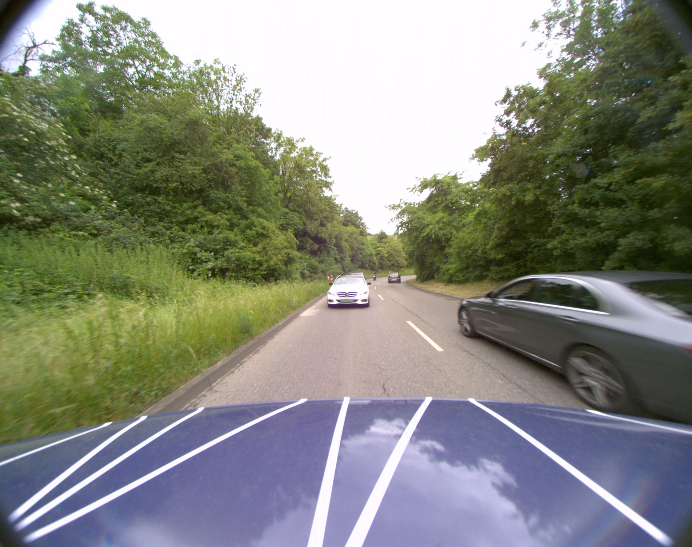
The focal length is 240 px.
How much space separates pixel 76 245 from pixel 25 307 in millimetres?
4284

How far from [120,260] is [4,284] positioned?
283cm

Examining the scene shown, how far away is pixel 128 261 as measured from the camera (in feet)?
26.1

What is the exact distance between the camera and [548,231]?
30.3ft

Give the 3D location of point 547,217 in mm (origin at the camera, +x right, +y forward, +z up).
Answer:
(8234, 10002, 2429)

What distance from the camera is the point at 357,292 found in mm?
10690

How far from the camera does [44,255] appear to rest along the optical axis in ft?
24.2

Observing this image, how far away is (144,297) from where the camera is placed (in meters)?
7.19

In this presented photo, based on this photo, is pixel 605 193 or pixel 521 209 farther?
pixel 521 209

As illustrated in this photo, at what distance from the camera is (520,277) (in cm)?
1191

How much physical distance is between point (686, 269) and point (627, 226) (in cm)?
230

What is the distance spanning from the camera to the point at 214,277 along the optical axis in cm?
1164

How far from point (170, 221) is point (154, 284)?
4.88m

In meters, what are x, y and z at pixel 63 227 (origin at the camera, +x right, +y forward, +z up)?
(-9.40, 8.05, 1.62)

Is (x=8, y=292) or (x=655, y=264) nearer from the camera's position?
(x=8, y=292)

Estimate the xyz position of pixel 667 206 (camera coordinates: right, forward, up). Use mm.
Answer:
(7015, 5329, 1533)

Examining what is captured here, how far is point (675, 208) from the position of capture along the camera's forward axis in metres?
5.19

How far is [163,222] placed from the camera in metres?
11.4

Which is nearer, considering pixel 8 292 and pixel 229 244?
pixel 8 292

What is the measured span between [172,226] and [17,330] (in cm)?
908

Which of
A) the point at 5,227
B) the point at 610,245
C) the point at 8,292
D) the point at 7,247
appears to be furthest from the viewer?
the point at 5,227

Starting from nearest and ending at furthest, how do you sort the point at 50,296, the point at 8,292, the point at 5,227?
the point at 8,292 → the point at 50,296 → the point at 5,227

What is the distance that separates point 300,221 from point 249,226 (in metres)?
9.11
